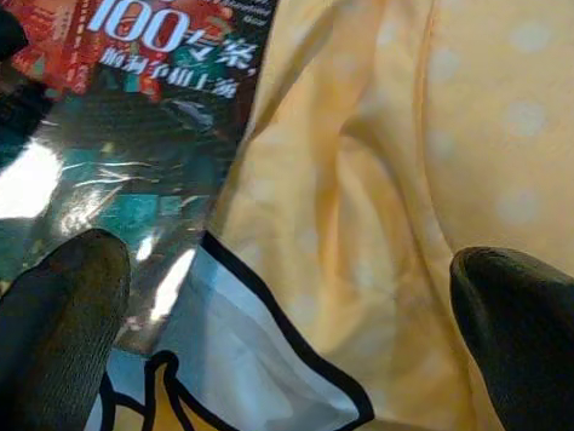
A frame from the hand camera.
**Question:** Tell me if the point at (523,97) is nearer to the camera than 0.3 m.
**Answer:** Yes

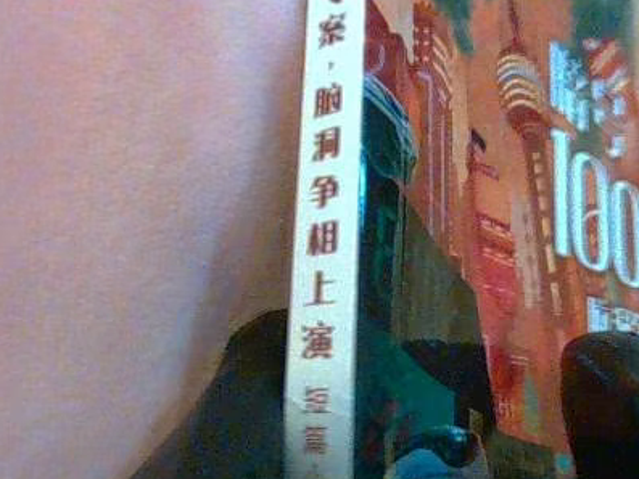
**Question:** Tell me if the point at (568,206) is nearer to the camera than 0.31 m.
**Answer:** Yes

